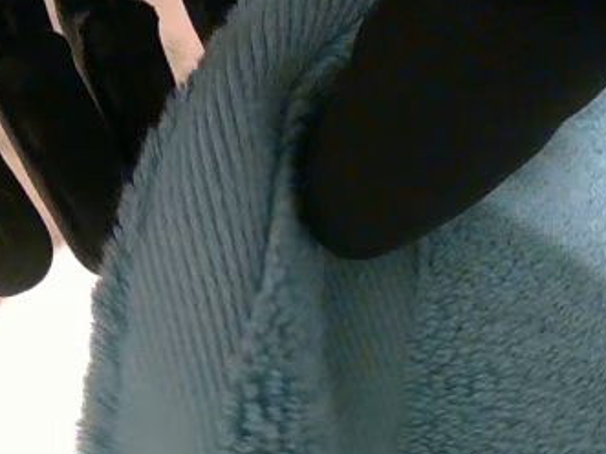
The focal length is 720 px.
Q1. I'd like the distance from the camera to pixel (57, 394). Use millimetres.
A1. 461

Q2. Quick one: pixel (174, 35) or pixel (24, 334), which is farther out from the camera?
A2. pixel (174, 35)

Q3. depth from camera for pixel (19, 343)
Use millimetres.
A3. 566

